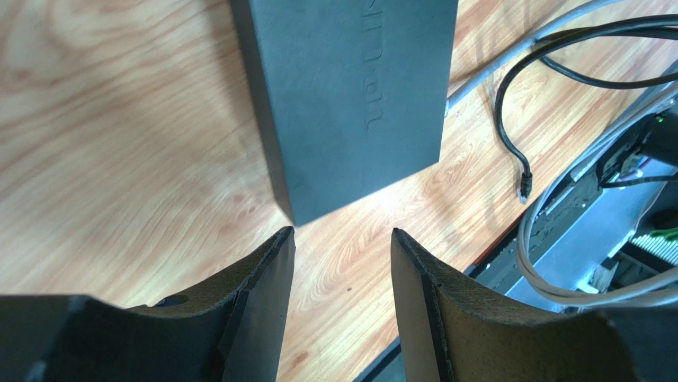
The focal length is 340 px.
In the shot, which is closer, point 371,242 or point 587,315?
point 587,315

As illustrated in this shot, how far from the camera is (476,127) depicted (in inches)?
10.26

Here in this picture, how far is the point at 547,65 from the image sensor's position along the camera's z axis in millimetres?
266

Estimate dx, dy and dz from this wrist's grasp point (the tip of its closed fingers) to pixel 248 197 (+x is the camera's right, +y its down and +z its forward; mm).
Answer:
(-49, -18, 29)

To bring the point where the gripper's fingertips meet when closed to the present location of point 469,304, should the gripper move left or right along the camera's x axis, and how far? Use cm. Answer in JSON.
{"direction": "right", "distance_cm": 2.7}

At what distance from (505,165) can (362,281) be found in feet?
0.56

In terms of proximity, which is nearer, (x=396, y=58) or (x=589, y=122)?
(x=396, y=58)

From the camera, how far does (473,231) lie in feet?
1.15

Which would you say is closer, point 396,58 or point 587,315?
point 587,315

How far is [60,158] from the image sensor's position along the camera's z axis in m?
0.12

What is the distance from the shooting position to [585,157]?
16.47 inches

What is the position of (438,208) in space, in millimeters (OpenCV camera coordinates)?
(80, 12, 289)

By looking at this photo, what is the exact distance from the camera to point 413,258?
0.353 ft

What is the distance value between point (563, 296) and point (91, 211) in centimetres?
33.3

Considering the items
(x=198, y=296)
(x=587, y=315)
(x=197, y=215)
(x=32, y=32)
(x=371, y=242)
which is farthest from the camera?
(x=371, y=242)

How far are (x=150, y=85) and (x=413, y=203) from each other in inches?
7.58

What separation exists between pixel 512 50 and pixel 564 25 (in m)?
0.06

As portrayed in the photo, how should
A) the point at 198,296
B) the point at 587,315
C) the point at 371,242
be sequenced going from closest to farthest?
the point at 587,315 → the point at 198,296 → the point at 371,242

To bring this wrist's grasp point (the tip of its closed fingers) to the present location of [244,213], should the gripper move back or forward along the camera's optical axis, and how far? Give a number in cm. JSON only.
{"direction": "forward", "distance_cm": 3.3}

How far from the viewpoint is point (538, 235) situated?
17.90 inches

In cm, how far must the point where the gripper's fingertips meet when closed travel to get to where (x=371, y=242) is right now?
11.4

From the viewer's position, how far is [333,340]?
0.30 m

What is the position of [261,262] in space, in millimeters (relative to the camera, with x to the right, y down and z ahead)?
(-24, 20, 102)

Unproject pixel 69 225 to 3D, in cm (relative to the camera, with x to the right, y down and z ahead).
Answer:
(-11.1, 1.2, 13.7)

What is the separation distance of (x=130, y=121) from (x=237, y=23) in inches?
2.20

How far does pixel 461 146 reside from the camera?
0.859 feet
